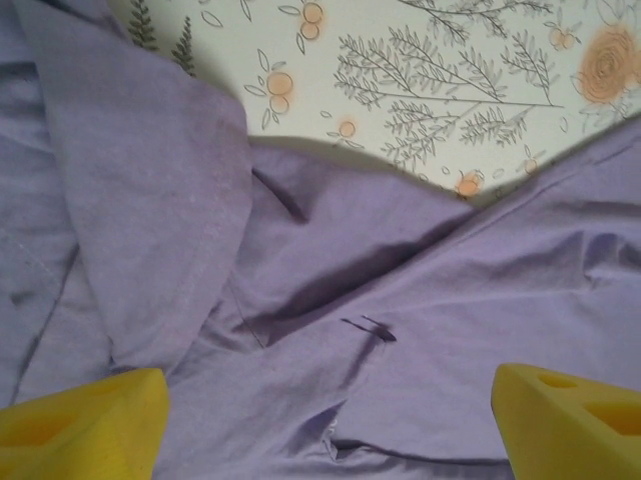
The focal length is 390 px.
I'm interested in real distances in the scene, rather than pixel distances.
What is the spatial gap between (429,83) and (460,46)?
0.027m

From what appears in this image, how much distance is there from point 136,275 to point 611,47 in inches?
12.18

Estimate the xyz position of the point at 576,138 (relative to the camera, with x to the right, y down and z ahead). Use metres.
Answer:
(0.170, -0.069, 0.260)

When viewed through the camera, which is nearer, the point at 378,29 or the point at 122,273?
the point at 122,273

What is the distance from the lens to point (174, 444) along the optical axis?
0.806 feet

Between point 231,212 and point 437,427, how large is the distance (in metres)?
0.247

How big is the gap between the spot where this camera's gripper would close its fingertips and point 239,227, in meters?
0.112

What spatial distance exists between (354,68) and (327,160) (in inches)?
1.97

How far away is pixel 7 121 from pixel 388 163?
184 millimetres

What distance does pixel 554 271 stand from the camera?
0.274 m

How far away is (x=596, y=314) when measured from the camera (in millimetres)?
324

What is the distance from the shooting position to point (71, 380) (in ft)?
0.696

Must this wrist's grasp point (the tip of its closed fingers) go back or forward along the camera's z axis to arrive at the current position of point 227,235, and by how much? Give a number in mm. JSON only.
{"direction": "forward", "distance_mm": 93}

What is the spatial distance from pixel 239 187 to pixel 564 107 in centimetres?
21.4

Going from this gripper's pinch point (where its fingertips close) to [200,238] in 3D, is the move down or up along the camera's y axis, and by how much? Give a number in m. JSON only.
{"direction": "up", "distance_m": 0.035}

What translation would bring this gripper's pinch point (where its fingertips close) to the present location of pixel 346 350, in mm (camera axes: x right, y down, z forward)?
(13, 38, 164)

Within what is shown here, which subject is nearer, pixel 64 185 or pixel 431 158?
pixel 64 185

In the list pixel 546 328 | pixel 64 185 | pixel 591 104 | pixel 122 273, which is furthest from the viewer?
pixel 546 328

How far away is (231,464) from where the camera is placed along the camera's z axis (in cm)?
26.4

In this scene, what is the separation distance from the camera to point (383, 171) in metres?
0.225

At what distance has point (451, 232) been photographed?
9.71 inches

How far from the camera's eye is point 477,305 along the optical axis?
28.1 centimetres

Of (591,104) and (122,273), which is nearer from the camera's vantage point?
(122,273)

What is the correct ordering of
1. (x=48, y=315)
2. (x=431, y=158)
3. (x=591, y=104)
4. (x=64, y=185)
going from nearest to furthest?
1. (x=64, y=185)
2. (x=48, y=315)
3. (x=431, y=158)
4. (x=591, y=104)

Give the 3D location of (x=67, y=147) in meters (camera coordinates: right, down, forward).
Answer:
(-0.099, -0.036, 0.150)

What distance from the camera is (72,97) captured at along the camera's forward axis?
144mm

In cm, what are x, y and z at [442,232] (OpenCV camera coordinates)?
(7.5, -0.5, 24.6)
